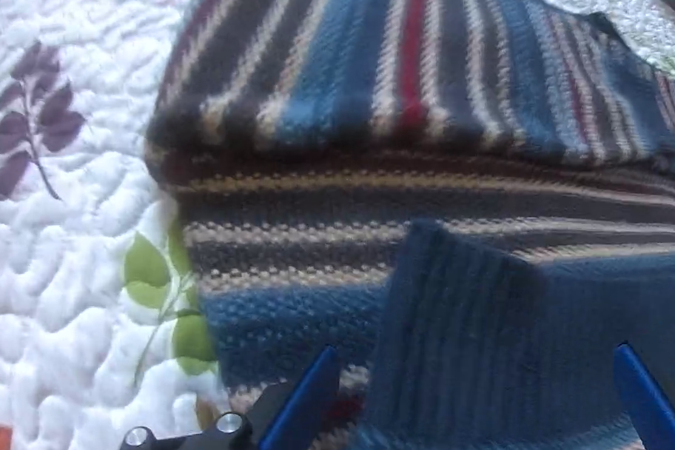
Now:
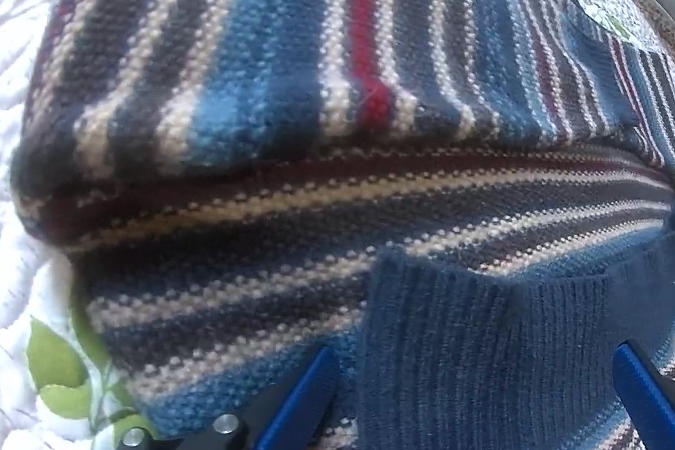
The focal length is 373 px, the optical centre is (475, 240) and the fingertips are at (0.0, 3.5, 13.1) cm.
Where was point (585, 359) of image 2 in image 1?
[604, 358]
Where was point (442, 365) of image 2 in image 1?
[454, 320]
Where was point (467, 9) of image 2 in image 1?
[502, 48]
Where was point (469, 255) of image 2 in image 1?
[491, 241]
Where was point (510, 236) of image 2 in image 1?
[533, 233]
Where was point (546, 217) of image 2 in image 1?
[571, 224]
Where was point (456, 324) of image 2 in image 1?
[471, 288]
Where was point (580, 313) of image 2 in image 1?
[600, 310]
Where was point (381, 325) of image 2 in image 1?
[405, 274]
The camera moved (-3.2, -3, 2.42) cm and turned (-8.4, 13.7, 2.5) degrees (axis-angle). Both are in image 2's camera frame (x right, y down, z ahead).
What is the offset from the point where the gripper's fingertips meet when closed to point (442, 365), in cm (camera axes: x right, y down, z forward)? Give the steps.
Match in image 1: (454, 320)
Lens distortion: small
With the camera's turn undone = (454, 320) rotated by (8.4, -13.7, -2.5) degrees = (365, 269)
Disparity in y = 269 - 365 = -96 px
Pixels from centre = 269 - 240 = 29 px
Depth = (focal length * move down - pixels from centre * move ahead) / disparity = (373 * (-3) - 29 * 2.42) / (-96) = (-1119 - 70.18) / (-96) = -1189.18 / (-96) = 12.4 cm
Right of the camera = (x - centre x) * depth / focal length = (442 - 475) * 12.4 / 373 = -1.1 cm
Down from the camera = (y - centre y) * depth / focal length = (365 - 240) * 12.4 / 373 = 4.2 cm
Offset = (right, down, depth) - fingertips = (-1.1, 4.2, 12.4) - (0.0, 3.5, 13.1) = (-1.1, 0.7, -0.7) cm
Is that point where the fingertips would close? yes
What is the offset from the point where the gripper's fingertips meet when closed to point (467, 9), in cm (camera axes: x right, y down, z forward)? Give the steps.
Match in image 1: (502, 48)
Lens distortion: large, but it mostly cancels out here
With the camera's turn undone = (502, 48) rotated by (8.4, -13.7, -2.5) degrees = (400, -30)
Disparity in x = 400 - 467 = -67 px
Pixels from centre = 400 - 475 = -75 px
Depth = (focal length * move right - pixels from centre * move ahead) / disparity = (373 * (-3.2) - (-75) * 2.42) / (-67) = (-1193.6 - (-181.5)) / (-67) = -1012.1 / (-67) = 15.1 cm
Right of the camera: about -0.4 cm
Down from the camera: about -10.9 cm
Offset = (right, down, depth) - fingertips = (-0.4, -10.9, 15.1) - (0.0, 3.5, 13.1) = (-0.4, -14.4, 2.0) cm
Is that point where the fingertips would close? no
